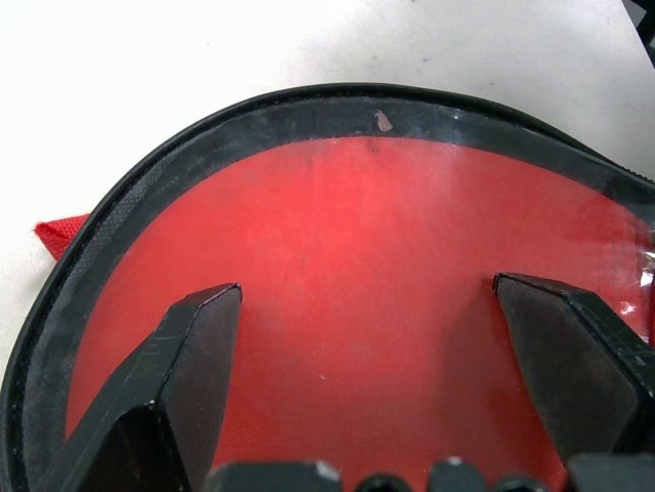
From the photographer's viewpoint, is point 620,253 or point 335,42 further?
point 335,42

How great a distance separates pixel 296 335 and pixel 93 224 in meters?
0.063

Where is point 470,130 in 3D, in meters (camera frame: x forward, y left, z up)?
(0.131, -0.047, 0.038)

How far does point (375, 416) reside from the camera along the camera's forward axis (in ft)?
0.318

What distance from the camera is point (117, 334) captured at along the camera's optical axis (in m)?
0.101

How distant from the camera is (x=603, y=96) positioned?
0.157 meters

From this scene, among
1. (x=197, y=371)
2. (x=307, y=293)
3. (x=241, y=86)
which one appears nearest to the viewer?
(x=197, y=371)

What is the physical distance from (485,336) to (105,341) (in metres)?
0.096

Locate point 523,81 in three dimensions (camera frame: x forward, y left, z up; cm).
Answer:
(16.4, -8.0, 6.8)

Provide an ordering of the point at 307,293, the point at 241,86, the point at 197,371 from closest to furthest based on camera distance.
1. the point at 197,371
2. the point at 307,293
3. the point at 241,86

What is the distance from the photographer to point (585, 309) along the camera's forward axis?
0.245ft

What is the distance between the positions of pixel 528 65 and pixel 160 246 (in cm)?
16.1

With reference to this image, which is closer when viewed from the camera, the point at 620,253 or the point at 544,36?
the point at 620,253

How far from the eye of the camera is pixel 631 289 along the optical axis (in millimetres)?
111

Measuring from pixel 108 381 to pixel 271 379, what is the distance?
0.046 metres

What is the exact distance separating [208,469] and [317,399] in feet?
0.110

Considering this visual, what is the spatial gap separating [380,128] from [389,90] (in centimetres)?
1.4

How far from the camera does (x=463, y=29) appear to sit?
0.177m

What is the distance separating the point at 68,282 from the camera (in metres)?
0.102

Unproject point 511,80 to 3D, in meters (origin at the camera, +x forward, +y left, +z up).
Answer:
(0.164, -0.076, 0.069)

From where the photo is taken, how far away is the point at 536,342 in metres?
0.085

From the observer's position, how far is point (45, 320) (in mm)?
98

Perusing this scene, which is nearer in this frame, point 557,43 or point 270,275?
point 270,275
